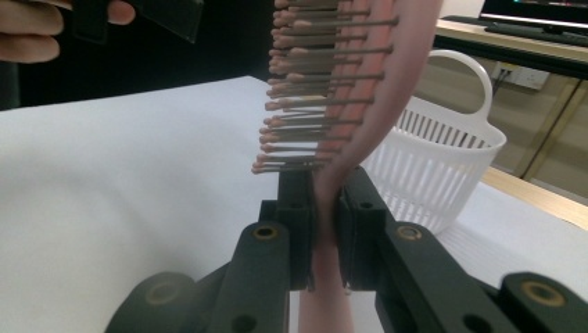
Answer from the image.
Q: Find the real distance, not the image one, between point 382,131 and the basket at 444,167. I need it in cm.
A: 16.6
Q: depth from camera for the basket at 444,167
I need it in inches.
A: 8.4
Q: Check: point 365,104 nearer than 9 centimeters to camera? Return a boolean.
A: True
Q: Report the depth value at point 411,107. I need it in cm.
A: 29.2
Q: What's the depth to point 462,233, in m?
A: 0.272
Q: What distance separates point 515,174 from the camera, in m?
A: 1.282
